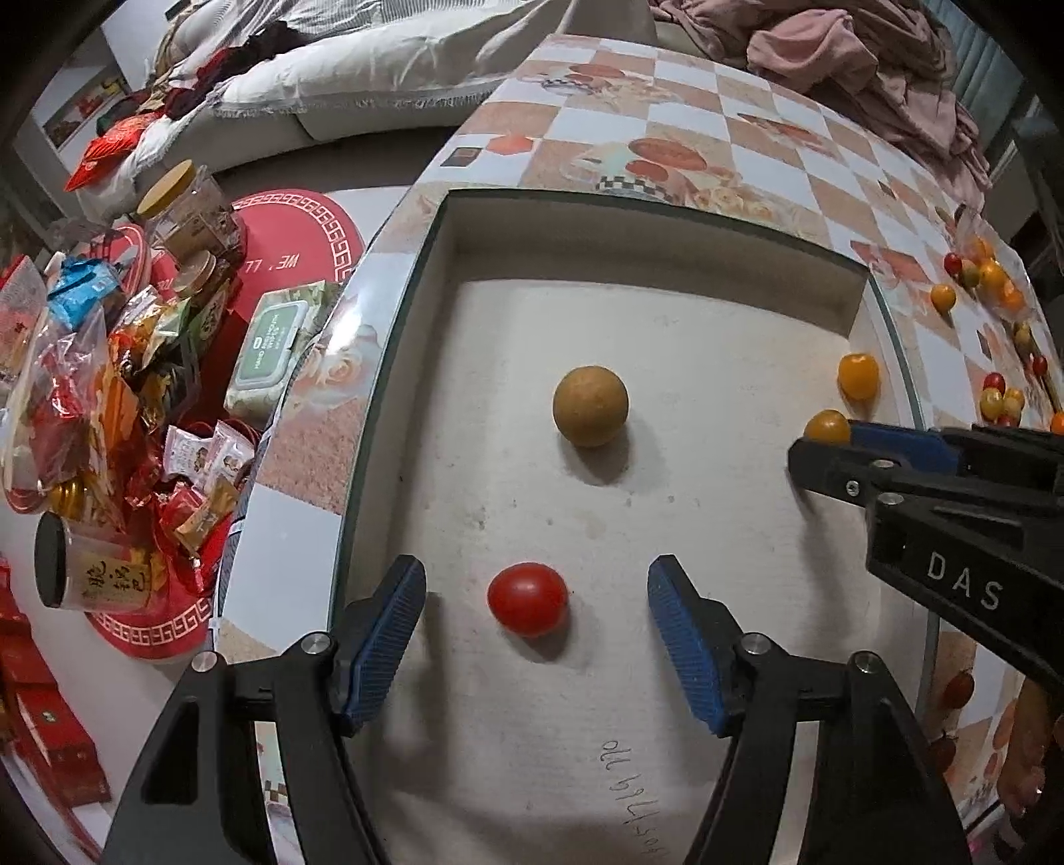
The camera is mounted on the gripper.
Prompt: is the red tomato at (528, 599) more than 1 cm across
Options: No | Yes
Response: Yes

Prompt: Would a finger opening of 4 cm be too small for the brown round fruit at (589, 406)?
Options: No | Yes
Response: No

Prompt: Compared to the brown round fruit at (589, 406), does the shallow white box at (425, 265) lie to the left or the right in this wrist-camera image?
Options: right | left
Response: left

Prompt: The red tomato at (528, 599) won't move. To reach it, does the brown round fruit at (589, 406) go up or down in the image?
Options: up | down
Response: down

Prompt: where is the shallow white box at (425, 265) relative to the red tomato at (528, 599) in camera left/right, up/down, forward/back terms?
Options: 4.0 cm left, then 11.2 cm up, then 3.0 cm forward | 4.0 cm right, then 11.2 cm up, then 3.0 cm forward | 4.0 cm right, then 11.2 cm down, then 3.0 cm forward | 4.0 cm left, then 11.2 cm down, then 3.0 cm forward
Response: 4.0 cm left, then 11.2 cm up, then 3.0 cm forward

